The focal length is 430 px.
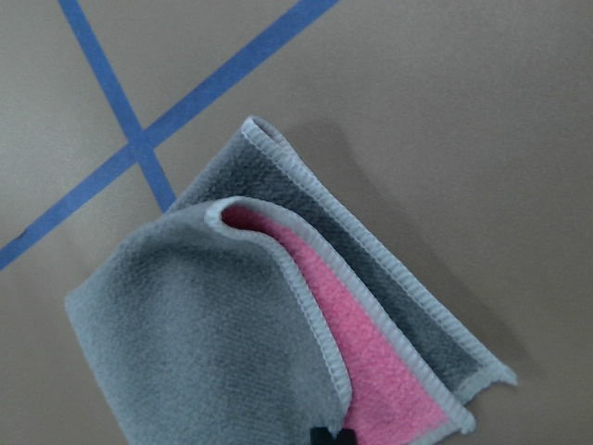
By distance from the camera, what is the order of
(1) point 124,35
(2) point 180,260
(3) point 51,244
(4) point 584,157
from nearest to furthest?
(4) point 584,157 → (2) point 180,260 → (1) point 124,35 → (3) point 51,244

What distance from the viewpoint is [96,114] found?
0.673 ft

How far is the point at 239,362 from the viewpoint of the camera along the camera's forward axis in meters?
0.162

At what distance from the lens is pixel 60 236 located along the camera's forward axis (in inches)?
8.65

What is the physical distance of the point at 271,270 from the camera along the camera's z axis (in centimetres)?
15.5

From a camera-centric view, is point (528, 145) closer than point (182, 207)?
Yes

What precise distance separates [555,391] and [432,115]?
0.327ft

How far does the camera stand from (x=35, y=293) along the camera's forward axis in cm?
23.0

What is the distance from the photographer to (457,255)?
0.482ft

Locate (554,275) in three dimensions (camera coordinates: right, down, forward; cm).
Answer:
(8.3, 1.8, 13.7)

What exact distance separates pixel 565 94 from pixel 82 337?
0.197 m

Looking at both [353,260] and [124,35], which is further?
[124,35]

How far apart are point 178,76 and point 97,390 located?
16.0 centimetres

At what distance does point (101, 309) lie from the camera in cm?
17.1

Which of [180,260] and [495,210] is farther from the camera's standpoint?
[180,260]

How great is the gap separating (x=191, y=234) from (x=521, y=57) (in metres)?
0.125

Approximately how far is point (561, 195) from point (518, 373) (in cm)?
6.0

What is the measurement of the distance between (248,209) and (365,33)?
0.076 metres

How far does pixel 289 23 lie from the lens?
165mm

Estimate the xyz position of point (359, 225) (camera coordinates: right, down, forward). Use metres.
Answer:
(0.022, 0.002, 0.150)

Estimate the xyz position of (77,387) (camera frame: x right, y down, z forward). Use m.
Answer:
(-0.115, 0.087, 0.223)

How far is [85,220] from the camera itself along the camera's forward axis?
21.2cm

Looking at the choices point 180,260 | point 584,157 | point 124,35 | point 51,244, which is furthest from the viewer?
point 51,244
